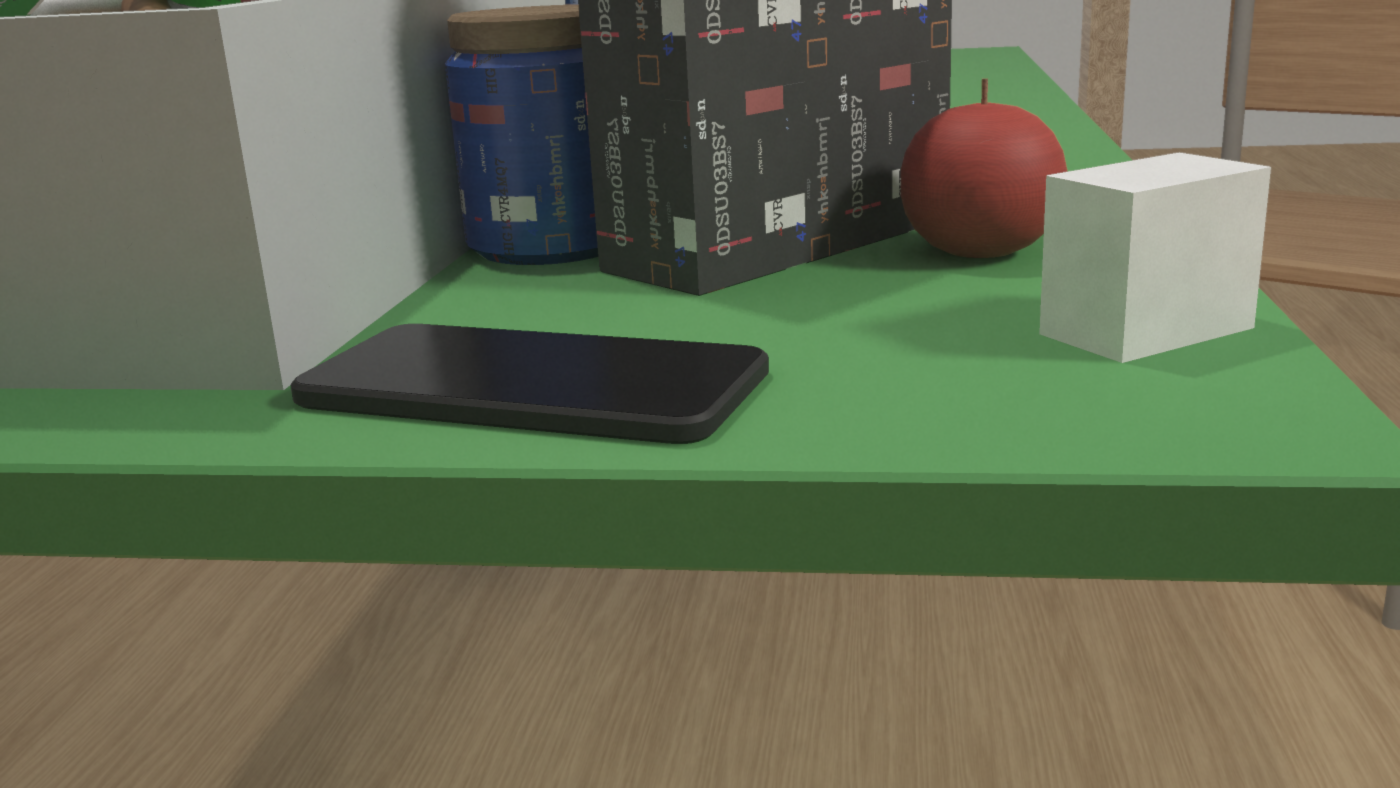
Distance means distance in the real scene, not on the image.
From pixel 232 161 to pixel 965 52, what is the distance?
1.050 m

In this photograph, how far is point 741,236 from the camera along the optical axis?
505 mm

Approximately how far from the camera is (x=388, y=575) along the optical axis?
6.192ft

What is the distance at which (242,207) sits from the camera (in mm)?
397

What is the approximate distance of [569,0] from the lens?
1.958 metres

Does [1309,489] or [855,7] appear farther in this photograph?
[855,7]

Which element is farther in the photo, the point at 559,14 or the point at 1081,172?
the point at 559,14

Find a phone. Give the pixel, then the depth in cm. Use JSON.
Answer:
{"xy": [539, 381], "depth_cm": 38.7}

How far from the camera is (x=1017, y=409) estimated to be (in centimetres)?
36.8

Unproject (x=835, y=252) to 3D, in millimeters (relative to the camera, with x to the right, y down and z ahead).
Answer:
(58, -61, 547)

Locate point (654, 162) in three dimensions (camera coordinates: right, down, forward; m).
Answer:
(-0.018, -0.090, 0.494)

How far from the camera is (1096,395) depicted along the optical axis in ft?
1.231

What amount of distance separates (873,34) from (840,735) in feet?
3.542

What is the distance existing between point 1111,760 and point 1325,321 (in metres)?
1.758

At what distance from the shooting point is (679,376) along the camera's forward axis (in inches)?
15.15

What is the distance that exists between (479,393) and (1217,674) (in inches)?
54.78

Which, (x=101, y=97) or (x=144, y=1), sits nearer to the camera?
(x=101, y=97)

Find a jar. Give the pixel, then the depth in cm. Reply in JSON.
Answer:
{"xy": [522, 134], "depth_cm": 53.2}

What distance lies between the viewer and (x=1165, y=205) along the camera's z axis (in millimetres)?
390
